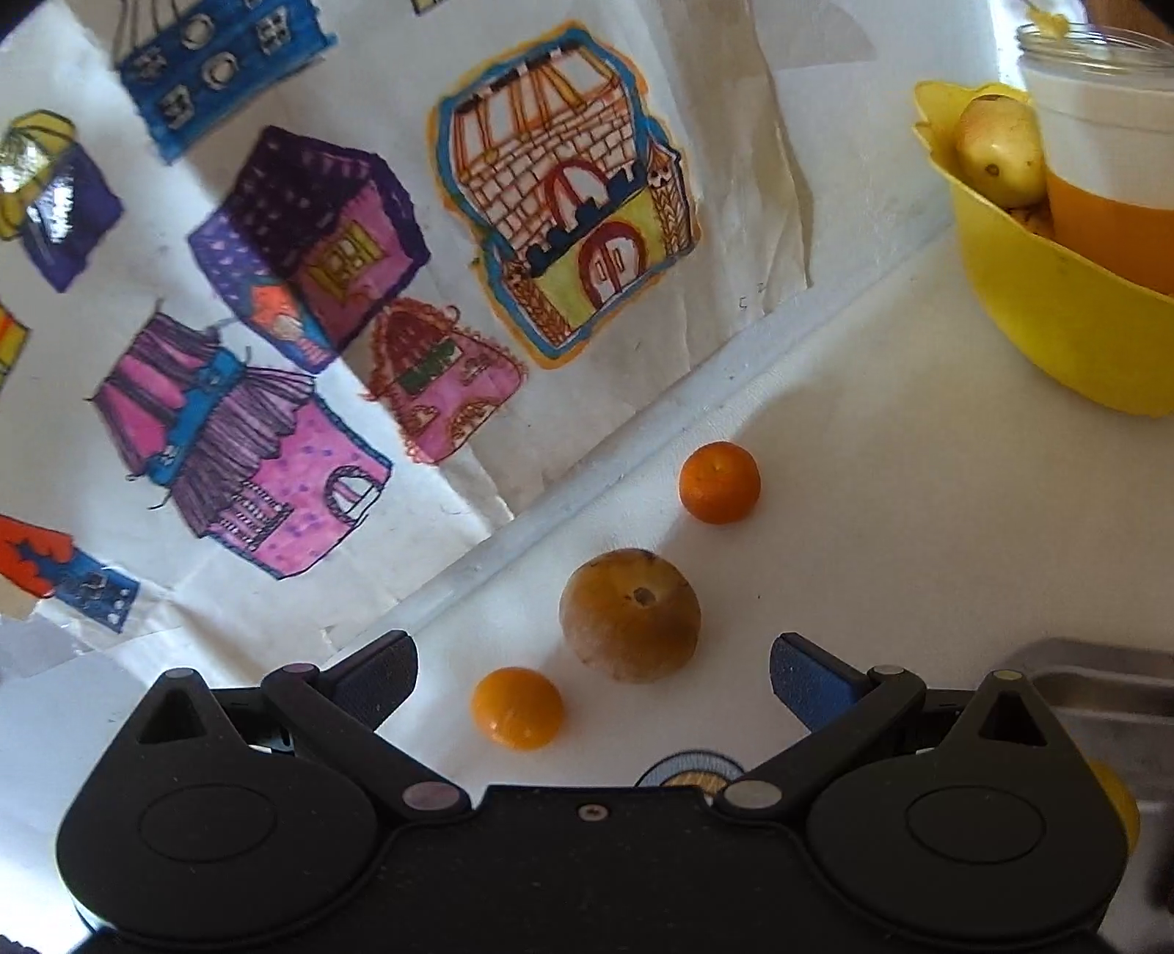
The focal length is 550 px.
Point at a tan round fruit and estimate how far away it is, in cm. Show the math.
Pixel: (629, 614)
Edge pixels: (600, 556), (661, 677)
Size in pixels = √((661 − 600)² + (677 − 556)²) = 136 px
Actual size ≈ 4.8 cm
Distance from the camera = focal length × actual size ÷ size in pixels = 550 × 4.8 ÷ 136 = 19.4 cm
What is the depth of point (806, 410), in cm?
23.8
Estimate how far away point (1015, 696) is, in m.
0.069
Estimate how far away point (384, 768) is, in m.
0.061
